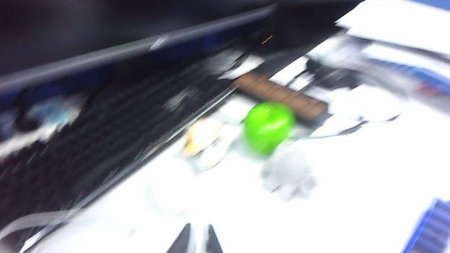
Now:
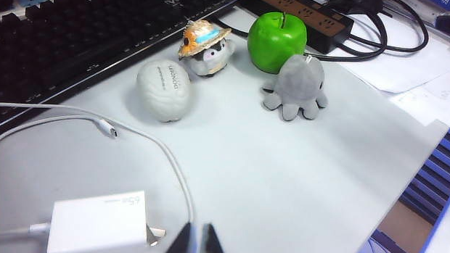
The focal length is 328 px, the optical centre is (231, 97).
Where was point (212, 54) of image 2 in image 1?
[210, 150]
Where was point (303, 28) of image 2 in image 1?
[287, 116]
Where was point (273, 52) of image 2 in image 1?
[263, 140]
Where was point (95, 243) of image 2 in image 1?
out of view
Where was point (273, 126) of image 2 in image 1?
[271, 209]
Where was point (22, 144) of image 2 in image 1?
[57, 250]
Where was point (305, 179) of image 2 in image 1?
out of view
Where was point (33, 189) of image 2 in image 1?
out of view
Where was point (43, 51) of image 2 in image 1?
[71, 164]
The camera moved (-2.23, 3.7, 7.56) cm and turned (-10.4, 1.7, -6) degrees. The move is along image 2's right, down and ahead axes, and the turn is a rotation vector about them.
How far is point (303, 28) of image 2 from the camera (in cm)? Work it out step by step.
Match in image 1: (287, 116)
Lens distortion: small
Corrected for the turn = (287, 116) rotated by (10.4, -1.7, 6) degrees = (278, 62)
Shift in y = 62 - 28 = 34 px
Pixels from centre = 62 - 97 = -35 px
Depth = (focal length * move down - pixels from centre * move ahead) / shift = (328 * 3.7 - (-35) * 7.56) / 34 = (1213.6 - (-264.6)) / 34 = 1478.2 / 34 = 43.5 cm
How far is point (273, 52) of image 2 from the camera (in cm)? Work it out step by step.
Match in image 1: (263, 140)
Lens distortion: small
Corrected for the turn = (263, 140) rotated by (10.4, -1.7, 6) degrees = (251, 83)
Shift in y = 83 - 52 = 31 px
Pixels from centre = 83 - 97 = -14 px
Depth = (focal length * move down - pixels from centre * move ahead) / shift = (328 * 3.7 - (-14) * 7.56) / 31 = (1213.6 - (-105.84)) / 31 = 1319.44 / 31 = 42.6 cm
